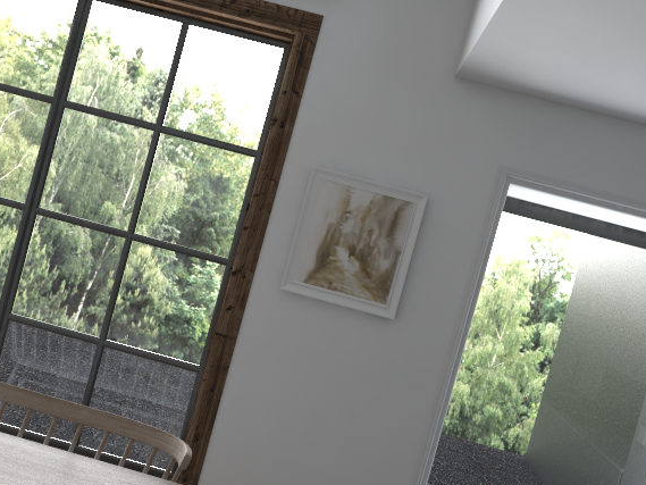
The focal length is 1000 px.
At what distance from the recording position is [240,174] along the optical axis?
12.7 ft

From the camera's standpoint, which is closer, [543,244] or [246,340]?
[246,340]

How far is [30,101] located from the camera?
12.8 feet

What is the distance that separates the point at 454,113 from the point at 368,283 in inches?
27.5

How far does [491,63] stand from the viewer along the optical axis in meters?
3.30

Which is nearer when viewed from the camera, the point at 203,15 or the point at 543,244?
the point at 203,15

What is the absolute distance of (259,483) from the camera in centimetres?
374

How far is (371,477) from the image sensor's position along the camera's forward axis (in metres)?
3.72

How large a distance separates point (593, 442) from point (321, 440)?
1281 mm

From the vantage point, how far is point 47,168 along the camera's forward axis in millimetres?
3896

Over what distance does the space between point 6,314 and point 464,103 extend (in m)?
1.94

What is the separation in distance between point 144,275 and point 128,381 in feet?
1.37

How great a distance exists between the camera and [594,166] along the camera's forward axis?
369cm

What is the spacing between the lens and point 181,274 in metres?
3.89

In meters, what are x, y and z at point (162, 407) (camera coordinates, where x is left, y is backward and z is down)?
(0.63, -3.89, 0.64)

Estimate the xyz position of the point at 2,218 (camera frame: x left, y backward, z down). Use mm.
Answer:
(1265, -3908, -94)

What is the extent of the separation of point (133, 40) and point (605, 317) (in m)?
2.26

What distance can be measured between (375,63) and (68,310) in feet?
4.98

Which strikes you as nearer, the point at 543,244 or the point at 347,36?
the point at 347,36

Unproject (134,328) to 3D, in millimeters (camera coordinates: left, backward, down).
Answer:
(738, -3893, 338)

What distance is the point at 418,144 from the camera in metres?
3.71
